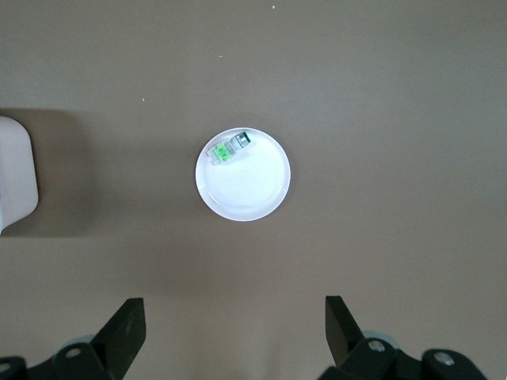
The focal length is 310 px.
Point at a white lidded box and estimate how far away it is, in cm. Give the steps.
Pixel: (16, 175)
Opposite edges: (19, 123), (19, 219)
Span in pixels = 219 - 123 = 96 px
Physical span: about 18.0 cm
Depth = focal length * physical span / span in pixels = 310 * 18.0 / 96 = 58.1 cm
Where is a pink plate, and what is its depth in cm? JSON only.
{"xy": [246, 191], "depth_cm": 62.0}
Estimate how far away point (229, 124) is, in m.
0.59
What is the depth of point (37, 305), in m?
0.67
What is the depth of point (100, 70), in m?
0.57
